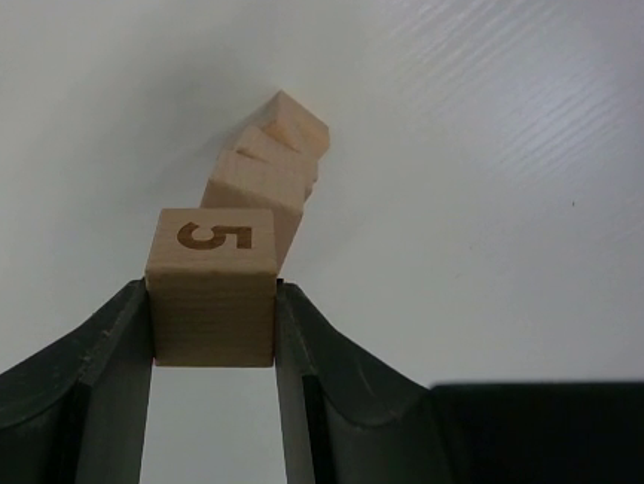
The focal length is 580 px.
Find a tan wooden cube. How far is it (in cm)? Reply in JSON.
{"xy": [211, 262], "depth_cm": 13.9}
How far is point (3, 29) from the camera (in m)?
0.278
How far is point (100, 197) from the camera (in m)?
0.309
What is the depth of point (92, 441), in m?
0.084
